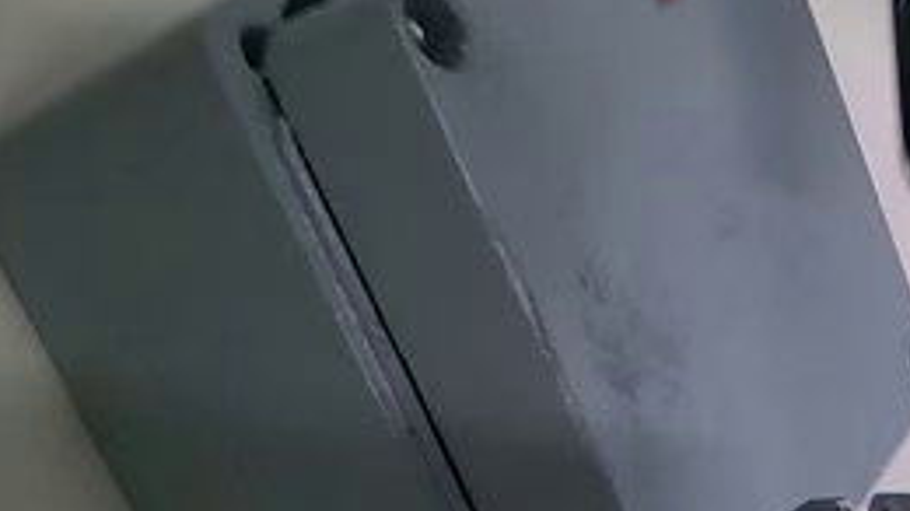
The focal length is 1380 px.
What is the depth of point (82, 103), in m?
0.119
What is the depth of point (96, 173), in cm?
12.1
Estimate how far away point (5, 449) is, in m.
0.130
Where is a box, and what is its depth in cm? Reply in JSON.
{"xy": [334, 344], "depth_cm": 11.9}
